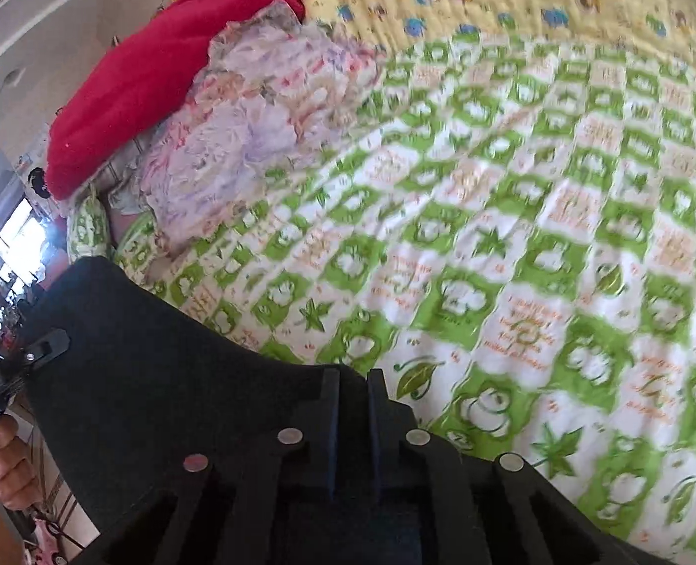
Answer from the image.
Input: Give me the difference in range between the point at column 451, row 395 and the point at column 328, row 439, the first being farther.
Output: 5.4 centimeters
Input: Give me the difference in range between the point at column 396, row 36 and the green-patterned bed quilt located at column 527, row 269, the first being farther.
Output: 19.9 centimeters
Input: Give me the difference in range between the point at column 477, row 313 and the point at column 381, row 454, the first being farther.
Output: 8.0 centimeters
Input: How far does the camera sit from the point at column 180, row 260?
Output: 31.6 centimeters
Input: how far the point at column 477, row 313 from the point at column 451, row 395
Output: 4.7 centimeters
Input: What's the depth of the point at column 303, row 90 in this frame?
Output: 35.6 centimeters
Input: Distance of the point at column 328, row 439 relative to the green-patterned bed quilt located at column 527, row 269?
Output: 14.3 centimeters
